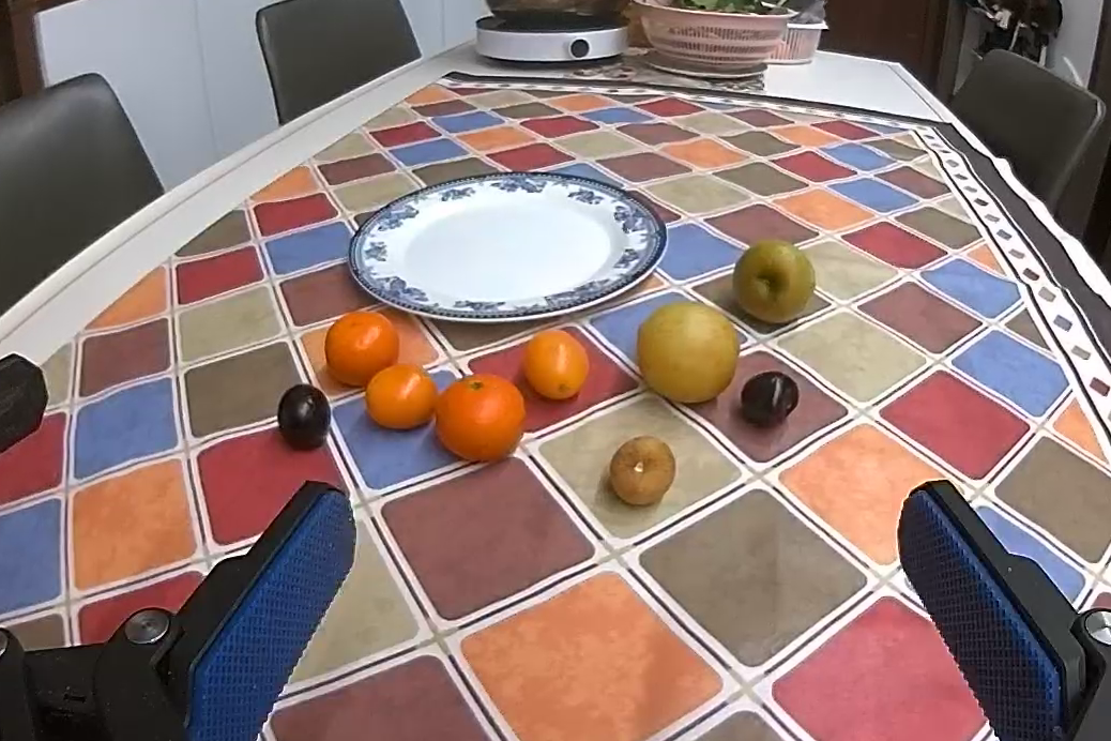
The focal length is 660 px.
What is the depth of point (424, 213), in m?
0.49
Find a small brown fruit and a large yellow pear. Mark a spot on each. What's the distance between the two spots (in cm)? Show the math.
Small brown fruit: pixel (641, 469), depth ≈ 25.9 cm
Large yellow pear: pixel (687, 351), depth ≈ 30.4 cm
Gap in the image plane ≈ 4.9 cm
Depth gap = 30.4 − 25.9 = 4.5 cm
Total distance = √(gap in the image plane² + depth gap²) = √(4.9² + 4.5²) = 6.7 cm
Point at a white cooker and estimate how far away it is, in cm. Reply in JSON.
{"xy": [552, 41], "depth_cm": 92.5}
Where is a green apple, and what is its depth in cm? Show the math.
Pixel: (774, 281)
Edges: (774, 240), (774, 326)
Apparent size = 326 − 240 = 86 px
True size ≈ 4.9 cm
Depth = focal length × true size ÷ apparent size = 660 × 4.9 ÷ 86 = 37.6 cm
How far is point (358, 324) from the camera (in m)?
0.32
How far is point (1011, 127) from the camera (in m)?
0.79
